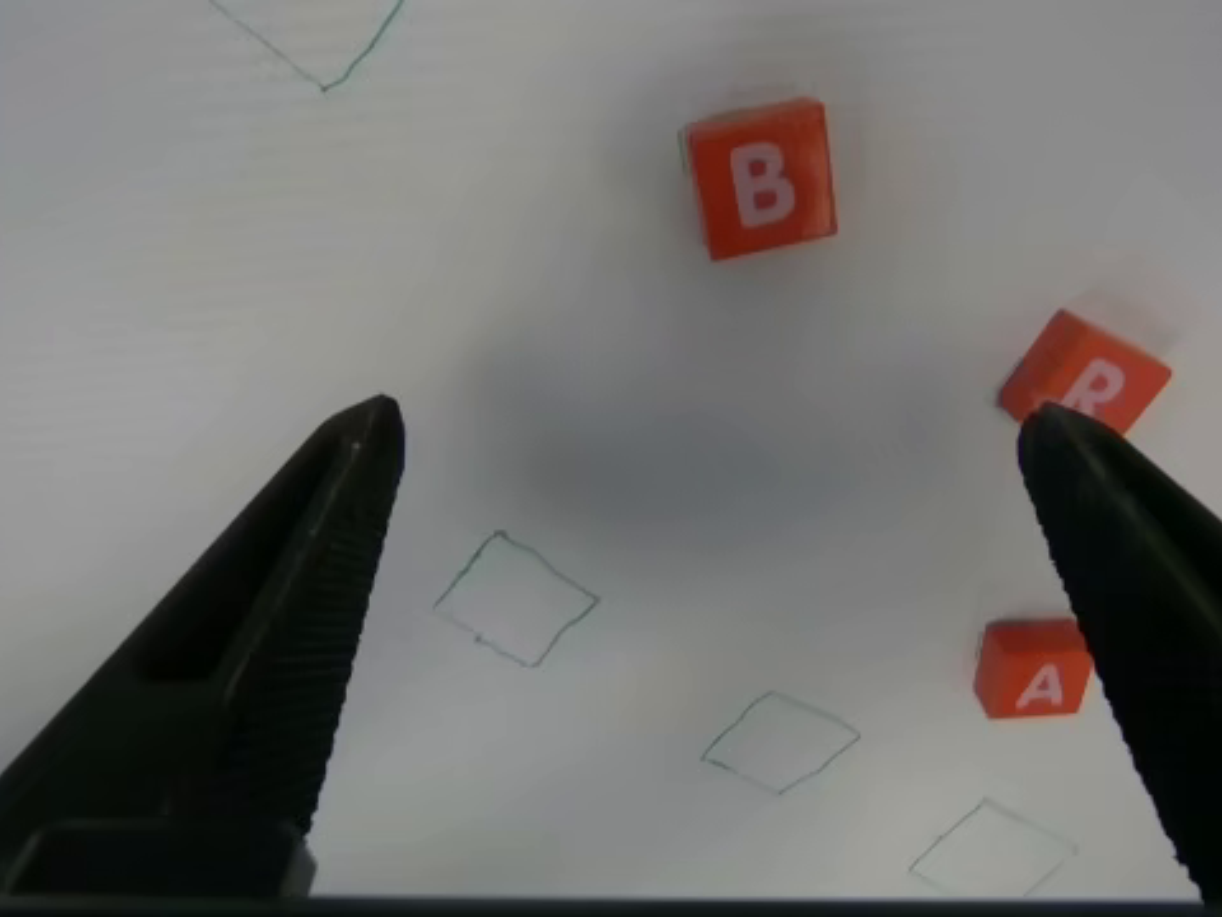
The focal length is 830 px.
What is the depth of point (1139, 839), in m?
0.331
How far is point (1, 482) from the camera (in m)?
0.223
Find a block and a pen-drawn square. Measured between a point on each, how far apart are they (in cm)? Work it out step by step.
Block: at (754, 151), depth ≈ 17.9 cm
Pen-drawn square: at (785, 739), depth ≈ 29.0 cm
Gap in the image plane ≈ 16.9 cm
Depth gap = 29.0 − 17.9 = 11.1 cm
Straight-line distance = √(gap in the image plane² + depth gap²) = √(16.9² + 11.1²) = 20.2 cm
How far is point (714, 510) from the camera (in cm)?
24.2
